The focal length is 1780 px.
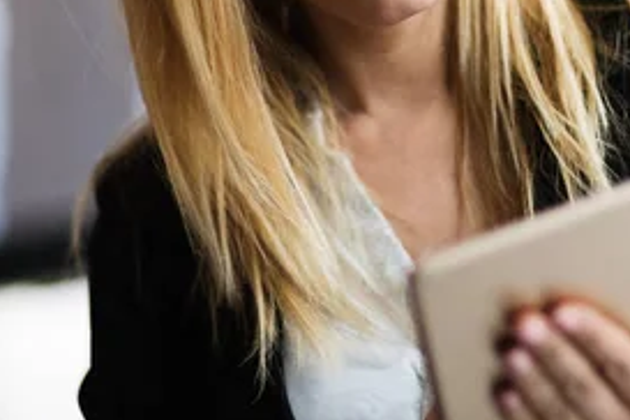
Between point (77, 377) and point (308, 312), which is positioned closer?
point (308, 312)

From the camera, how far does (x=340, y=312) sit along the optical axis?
1291mm

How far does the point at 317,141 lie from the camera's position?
1.37 meters

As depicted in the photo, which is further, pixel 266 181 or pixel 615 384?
pixel 266 181

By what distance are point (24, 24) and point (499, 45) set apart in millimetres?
4813

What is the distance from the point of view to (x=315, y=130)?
1.38 meters

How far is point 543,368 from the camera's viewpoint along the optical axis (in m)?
0.98

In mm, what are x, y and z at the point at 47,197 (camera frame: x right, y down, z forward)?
(-849, -42, 5736)

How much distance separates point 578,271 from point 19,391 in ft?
4.72

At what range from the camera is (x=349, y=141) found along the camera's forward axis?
1397mm

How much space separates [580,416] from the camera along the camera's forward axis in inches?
39.2

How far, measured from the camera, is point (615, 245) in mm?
950

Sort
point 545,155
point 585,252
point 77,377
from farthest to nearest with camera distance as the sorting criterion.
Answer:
point 77,377
point 545,155
point 585,252

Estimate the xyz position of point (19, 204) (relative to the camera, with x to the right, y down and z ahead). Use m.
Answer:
(-0.93, -0.02, 5.68)

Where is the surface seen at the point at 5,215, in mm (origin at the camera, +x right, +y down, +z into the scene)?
(-959, 17, 5620)

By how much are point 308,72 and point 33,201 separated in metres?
4.39

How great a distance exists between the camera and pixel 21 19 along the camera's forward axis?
5985 mm

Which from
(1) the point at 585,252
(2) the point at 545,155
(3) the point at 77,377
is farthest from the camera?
(3) the point at 77,377

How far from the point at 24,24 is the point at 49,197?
0.64 metres

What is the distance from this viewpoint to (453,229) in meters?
1.32

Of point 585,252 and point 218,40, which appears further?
point 218,40

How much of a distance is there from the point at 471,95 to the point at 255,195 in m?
0.18

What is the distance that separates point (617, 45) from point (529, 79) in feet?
0.23
